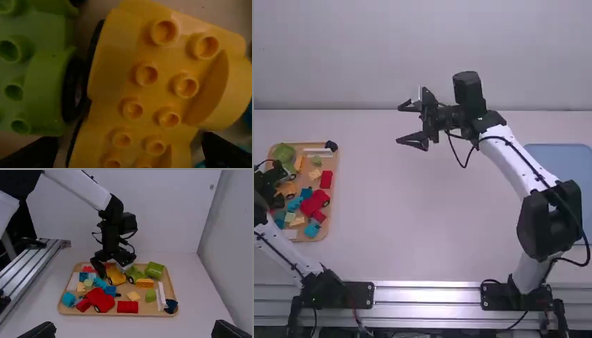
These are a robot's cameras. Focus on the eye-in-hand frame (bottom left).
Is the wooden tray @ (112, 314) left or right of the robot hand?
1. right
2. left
2.
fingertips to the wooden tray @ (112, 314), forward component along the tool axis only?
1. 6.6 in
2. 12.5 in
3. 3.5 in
2.
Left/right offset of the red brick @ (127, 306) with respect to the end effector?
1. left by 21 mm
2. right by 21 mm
1.
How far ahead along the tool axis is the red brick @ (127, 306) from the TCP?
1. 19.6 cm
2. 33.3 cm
2.
